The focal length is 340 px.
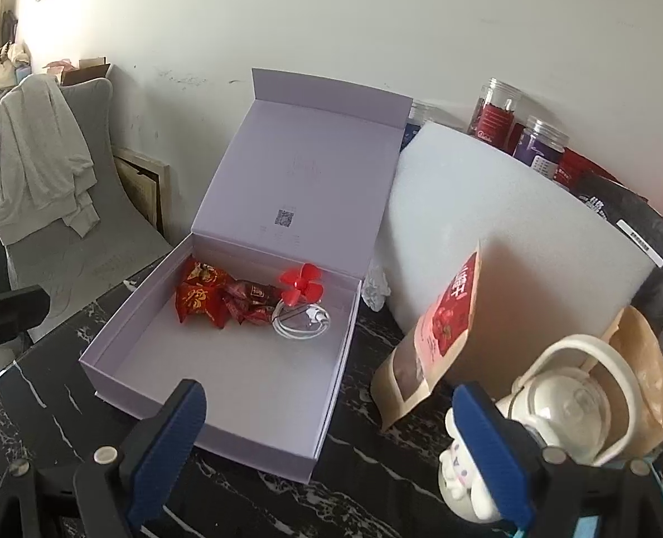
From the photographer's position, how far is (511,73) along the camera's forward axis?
1.312 feet

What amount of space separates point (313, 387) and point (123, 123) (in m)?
1.069

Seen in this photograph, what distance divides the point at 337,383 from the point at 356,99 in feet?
1.164

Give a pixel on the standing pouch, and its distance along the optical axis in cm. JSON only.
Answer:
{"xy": [443, 337], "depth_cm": 24.2}

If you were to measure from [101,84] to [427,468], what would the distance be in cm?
112.7

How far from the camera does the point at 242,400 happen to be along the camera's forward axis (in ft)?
0.996

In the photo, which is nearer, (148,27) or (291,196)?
(291,196)

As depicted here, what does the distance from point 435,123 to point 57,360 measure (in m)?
0.530

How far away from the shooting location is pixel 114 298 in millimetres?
366

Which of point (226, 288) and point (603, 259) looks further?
point (226, 288)

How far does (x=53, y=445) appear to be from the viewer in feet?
0.682

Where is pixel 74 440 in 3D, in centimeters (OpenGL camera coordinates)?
(-23.9, -15.6, -22.1)

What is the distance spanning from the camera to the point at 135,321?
1.040ft

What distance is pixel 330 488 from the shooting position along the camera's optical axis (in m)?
0.253

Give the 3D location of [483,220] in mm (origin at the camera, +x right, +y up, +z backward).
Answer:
(146, 48, -307)

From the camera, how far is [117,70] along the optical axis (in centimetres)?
81.1

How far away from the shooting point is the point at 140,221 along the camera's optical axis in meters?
0.901

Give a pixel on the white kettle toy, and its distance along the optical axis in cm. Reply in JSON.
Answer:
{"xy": [571, 409], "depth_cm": 16.8}
